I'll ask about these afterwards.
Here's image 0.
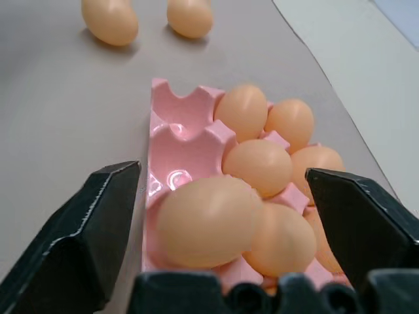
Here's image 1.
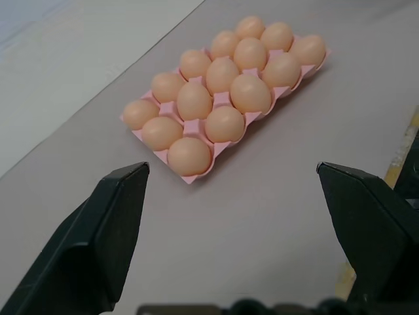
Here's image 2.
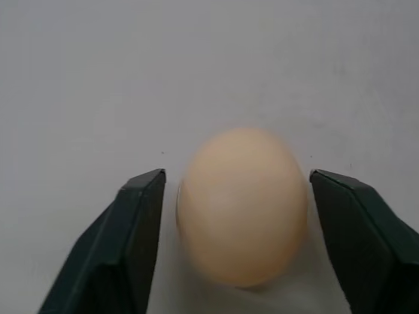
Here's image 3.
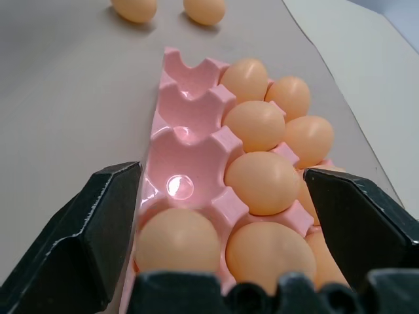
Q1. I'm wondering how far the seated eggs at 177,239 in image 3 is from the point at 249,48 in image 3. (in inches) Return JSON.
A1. {"answer_in": 10.5}

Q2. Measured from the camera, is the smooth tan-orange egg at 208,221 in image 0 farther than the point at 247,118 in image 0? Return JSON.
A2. {"answer": false}

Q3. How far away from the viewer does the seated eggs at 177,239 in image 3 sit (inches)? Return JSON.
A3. {"answer_in": 4.3}

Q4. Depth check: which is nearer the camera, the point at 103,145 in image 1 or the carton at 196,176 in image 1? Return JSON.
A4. {"answer": "carton at 196,176 in image 1"}

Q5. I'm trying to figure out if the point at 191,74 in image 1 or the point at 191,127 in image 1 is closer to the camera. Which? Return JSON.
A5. {"answer": "point at 191,127 in image 1"}

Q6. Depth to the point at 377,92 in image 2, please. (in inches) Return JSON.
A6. {"answer_in": 5.2}

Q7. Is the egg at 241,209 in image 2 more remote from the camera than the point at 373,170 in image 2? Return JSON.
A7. {"answer": false}

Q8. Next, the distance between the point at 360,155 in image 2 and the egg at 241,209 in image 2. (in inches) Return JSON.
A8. {"answer_in": 2.6}

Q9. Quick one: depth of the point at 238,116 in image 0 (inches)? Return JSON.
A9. {"answer_in": 7.1}

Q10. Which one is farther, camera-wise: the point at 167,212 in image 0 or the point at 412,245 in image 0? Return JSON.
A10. {"answer": "point at 167,212 in image 0"}

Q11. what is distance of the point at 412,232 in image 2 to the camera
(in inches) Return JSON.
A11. {"answer_in": 2.5}

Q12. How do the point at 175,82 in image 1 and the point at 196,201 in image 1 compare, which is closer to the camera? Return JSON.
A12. {"answer": "point at 196,201 in image 1"}

